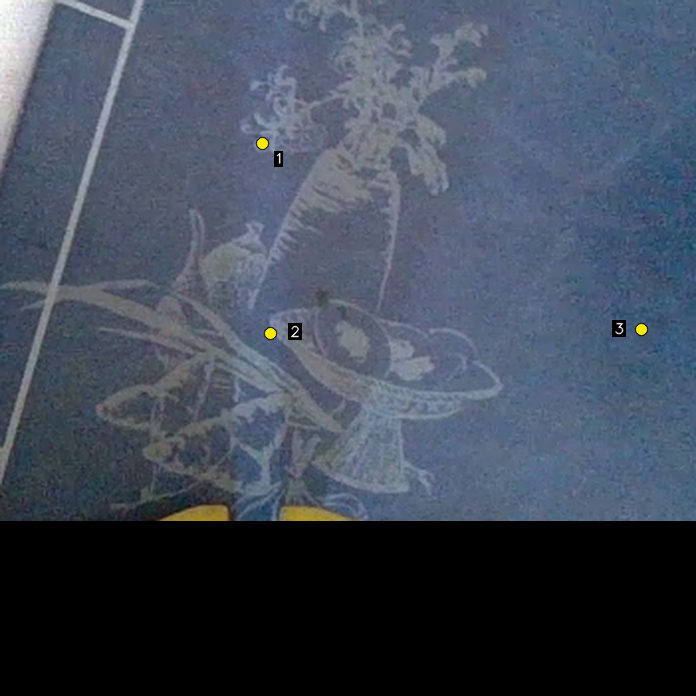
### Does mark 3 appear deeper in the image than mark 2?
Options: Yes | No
Yes

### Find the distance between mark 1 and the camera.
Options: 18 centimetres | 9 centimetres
9 centimetres

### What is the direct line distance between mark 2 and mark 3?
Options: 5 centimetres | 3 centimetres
5 centimetres

